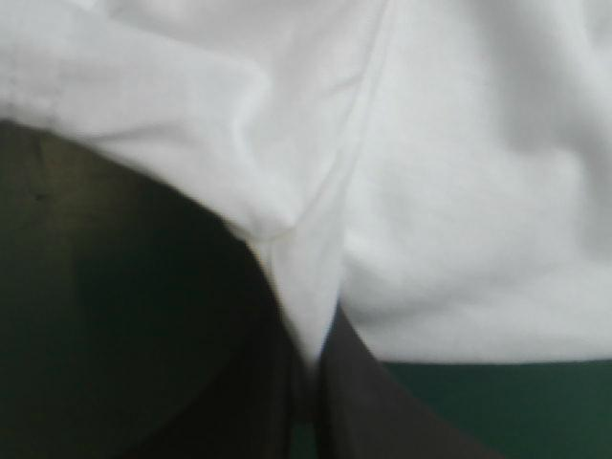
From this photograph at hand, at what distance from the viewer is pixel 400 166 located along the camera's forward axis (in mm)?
115

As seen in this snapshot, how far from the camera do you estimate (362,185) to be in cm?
11.4

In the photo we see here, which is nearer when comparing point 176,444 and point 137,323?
point 176,444

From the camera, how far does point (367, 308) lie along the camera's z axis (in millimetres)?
118

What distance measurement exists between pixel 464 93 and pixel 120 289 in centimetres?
9.9

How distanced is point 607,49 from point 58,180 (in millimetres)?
134

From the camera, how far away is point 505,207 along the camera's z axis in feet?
0.389

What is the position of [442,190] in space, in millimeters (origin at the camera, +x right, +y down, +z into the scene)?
(34, -4, 116)

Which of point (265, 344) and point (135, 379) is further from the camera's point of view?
point (135, 379)

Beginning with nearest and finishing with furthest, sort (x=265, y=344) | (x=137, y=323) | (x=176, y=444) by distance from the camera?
1. (x=176, y=444)
2. (x=265, y=344)
3. (x=137, y=323)

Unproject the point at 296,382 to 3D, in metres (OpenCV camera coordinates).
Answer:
(-0.001, 0.037, 0.100)

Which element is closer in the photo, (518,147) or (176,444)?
(176,444)

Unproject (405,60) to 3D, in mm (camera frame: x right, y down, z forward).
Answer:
(25, -35, 113)

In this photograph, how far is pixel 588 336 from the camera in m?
0.127

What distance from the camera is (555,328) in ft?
0.412

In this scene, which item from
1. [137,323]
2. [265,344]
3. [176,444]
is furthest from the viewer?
[137,323]

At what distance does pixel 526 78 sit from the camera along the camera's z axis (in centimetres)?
11.2

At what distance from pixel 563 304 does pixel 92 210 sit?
0.405 ft

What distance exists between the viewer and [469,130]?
11.7 centimetres

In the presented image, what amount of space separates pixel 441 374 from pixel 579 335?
37 mm

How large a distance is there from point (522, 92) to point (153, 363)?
0.116 m

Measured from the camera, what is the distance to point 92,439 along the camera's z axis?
0.432 feet

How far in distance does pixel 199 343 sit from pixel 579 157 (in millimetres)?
107
